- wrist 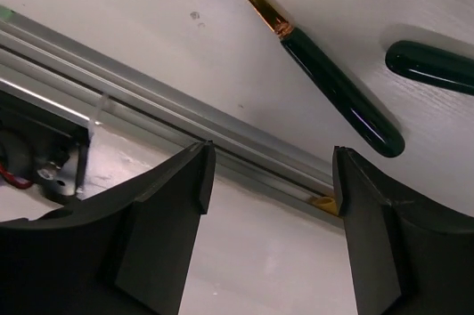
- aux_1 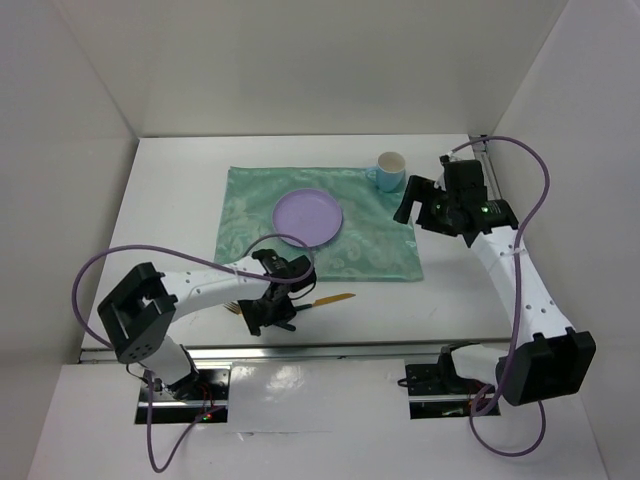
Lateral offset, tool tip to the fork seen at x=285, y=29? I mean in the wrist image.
right: 0.2 inches
